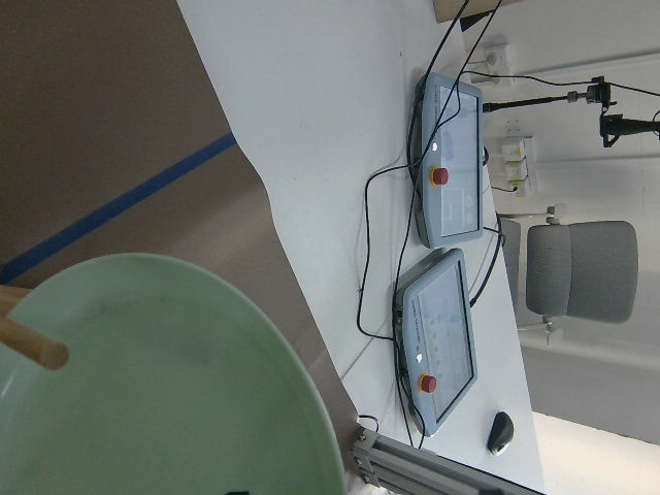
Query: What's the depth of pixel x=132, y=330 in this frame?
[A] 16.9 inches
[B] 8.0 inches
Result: B
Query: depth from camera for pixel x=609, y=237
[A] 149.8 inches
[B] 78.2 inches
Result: B
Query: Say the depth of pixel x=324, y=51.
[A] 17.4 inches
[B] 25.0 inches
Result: B
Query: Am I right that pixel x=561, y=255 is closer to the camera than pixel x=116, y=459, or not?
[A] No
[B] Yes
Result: A
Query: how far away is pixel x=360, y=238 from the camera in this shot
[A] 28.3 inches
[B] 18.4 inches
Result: A
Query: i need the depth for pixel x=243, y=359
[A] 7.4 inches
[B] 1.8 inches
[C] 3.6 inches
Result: A
